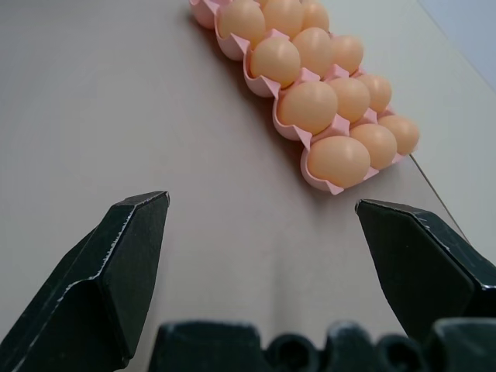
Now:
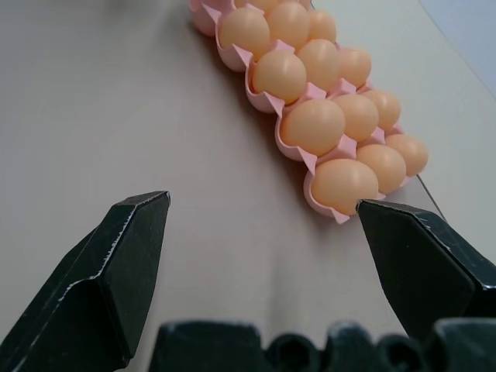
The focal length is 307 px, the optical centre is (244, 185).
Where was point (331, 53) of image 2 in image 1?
[324, 40]
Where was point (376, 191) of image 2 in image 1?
[368, 165]
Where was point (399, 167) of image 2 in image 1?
[390, 143]
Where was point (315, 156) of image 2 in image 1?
[310, 134]
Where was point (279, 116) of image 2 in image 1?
[276, 98]
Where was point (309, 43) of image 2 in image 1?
[303, 31]
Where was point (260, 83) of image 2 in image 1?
[256, 68]
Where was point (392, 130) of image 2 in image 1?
[385, 112]
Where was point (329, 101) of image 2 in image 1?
[322, 83]
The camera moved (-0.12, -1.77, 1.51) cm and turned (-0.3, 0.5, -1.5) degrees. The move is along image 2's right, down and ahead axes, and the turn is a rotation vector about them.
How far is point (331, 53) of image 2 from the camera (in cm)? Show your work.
Same point in image 1: (324, 40)
Lens distortion: small
With the camera's turn undone = (324, 40) rotated by (0.3, -0.5, 1.5) degrees = (325, 40)
Parallax in y = 40 - 53 = -13 px
Pixels from centre = 40 - 185 = -145 px
Depth = (focal length * move down - pixels from centre * move ahead) / parallax = (307 * (-1.77) - (-145) * 1.51) / (-13) = (-543.39 - (-218.95)) / (-13) = -324.44 / (-13) = 25.0 cm
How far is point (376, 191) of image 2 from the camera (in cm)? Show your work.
Same point in image 1: (368, 165)
Lens distortion: small
With the camera's turn undone = (368, 165) rotated by (0.3, -0.5, 1.5) degrees = (365, 167)
Parallax in y = 167 - 191 = -24 px
Pixels from centre = 167 - 185 = -18 px
Depth = (focal length * move down - pixels from centre * move ahead) / parallax = (307 * (-1.77) - (-18) * 1.51) / (-24) = (-543.39 - (-27.18)) / (-24) = -516.21 / (-24) = 21.5 cm
